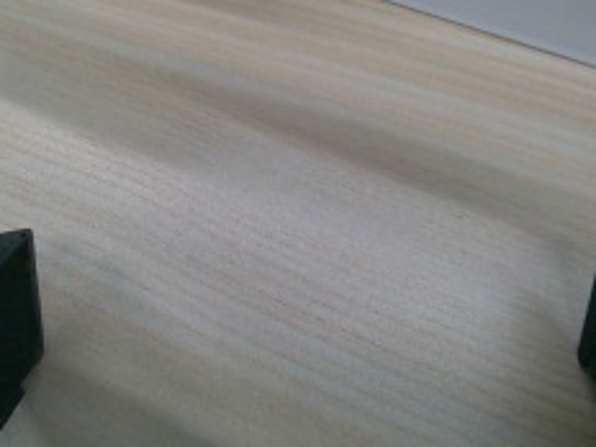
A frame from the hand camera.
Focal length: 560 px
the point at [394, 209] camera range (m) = 0.112
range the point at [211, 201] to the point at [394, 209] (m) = 0.036
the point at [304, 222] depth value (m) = 0.110
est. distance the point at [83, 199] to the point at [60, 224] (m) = 0.007
